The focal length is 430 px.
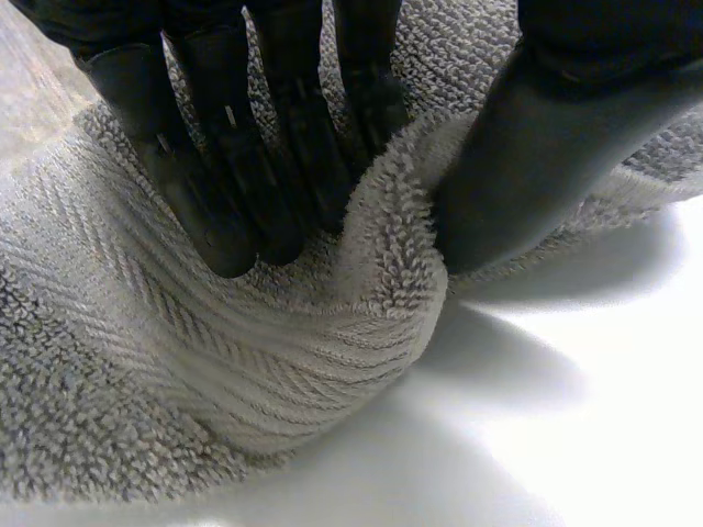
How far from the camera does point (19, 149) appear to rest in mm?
505

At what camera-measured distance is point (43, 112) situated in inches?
20.14

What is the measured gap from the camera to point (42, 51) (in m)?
0.497
